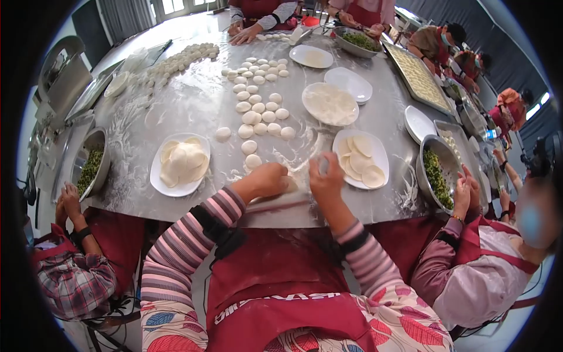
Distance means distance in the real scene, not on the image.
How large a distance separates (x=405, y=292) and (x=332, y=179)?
10.52 inches

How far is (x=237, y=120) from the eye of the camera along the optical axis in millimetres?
500

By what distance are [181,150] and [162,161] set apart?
3.24 inches

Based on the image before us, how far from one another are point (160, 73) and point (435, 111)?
1411 mm

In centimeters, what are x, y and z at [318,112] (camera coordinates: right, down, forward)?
(7.5, -17.8, 47.1)

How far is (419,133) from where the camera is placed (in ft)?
1.808

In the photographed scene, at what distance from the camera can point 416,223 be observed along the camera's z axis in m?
0.533

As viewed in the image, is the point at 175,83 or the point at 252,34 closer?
the point at 175,83

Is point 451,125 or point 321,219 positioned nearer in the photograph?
point 321,219

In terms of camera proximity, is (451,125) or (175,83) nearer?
(175,83)

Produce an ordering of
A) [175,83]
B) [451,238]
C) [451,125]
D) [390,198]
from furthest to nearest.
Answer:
1. [451,125]
2. [175,83]
3. [390,198]
4. [451,238]

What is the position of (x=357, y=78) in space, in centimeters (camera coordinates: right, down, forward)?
(26.0, -39.0, 59.7)

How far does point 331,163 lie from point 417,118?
1.814 ft

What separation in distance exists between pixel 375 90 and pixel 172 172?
80.3 centimetres

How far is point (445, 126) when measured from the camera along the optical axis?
636 millimetres

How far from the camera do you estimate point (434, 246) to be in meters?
0.311

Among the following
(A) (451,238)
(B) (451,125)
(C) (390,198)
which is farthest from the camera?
(B) (451,125)

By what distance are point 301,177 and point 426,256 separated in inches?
15.10

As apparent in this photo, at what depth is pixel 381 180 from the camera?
465 mm

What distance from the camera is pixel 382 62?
2.561 feet

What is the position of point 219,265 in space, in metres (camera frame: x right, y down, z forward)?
(-0.176, 0.219, 0.382)

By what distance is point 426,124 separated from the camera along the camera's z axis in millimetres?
578

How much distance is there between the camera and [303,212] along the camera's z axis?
42.2 centimetres
